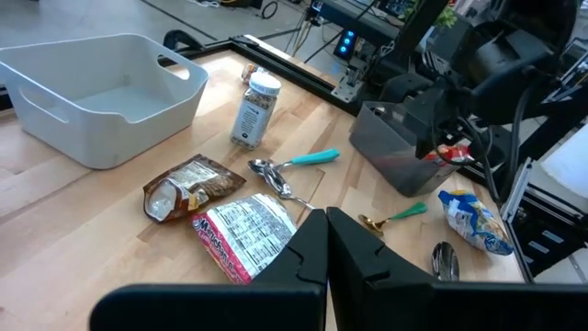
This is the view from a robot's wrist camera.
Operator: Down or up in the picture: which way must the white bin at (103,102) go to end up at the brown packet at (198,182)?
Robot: down
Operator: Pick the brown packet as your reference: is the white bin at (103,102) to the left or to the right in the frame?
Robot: left
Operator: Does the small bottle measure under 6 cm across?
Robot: yep
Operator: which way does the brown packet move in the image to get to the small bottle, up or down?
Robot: up
